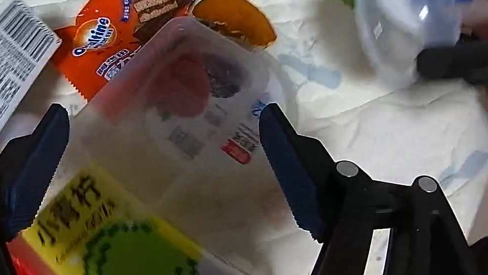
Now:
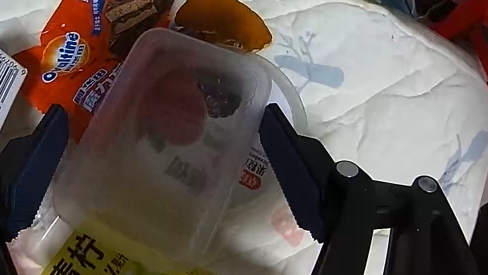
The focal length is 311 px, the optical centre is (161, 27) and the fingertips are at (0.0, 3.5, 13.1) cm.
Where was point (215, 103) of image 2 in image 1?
[219, 85]
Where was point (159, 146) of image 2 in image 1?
[165, 115]
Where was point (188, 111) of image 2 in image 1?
[194, 90]
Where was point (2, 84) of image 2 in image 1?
[39, 47]
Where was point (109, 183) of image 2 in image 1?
[115, 141]
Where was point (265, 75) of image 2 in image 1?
[267, 69]
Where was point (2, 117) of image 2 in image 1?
[35, 75]
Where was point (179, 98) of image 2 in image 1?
[188, 79]
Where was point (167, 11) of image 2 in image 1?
[186, 6]
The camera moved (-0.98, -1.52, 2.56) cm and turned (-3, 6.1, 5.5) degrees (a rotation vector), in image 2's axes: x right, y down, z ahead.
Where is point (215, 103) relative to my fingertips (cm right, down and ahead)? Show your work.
Same point in image 1: (219, 85)
Lens distortion: small
Without the rotation = (219, 85) rotated by (3, -6.1, -5.5) degrees = (189, 63)
Disparity in y = 63 - 103 = -40 px
Pixels from centre = 63 - 27 = 36 px
Depth = (focal length · move down - pixels from centre · move ahead) / disparity = (311 · (-1.52) - 36 · 2.56) / (-40) = (-472.72 - 92.16) / (-40) = -564.88 / (-40) = 14.1 cm
Right of the camera = (x - centre x) · depth / focal length = (215 - 161) · 14.1 / 311 = 2.4 cm
Down from the camera = (y - centre y) · depth / focal length = (103 - 27) · 14.1 / 311 = 3.4 cm
Offset = (right, down, depth) - fingertips = (2.4, 3.4, 14.1) - (0.0, 3.5, 13.1) = (2.4, -0.1, 1.0) cm
Between the fingers? maybe
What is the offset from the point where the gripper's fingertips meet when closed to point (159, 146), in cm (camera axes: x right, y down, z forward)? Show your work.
Same point in image 1: (165, 115)
Lens distortion: too large to triangulate
Estimated depth ≈ 13.2 cm
Right of the camera ≈ -0.1 cm
Down from the camera ≈ 5.3 cm
Offset = (right, down, depth) - fingertips = (-0.1, 5.3, 13.2) - (0.0, 3.5, 13.1) = (-0.1, 1.8, 0.1) cm
Between the fingers? maybe
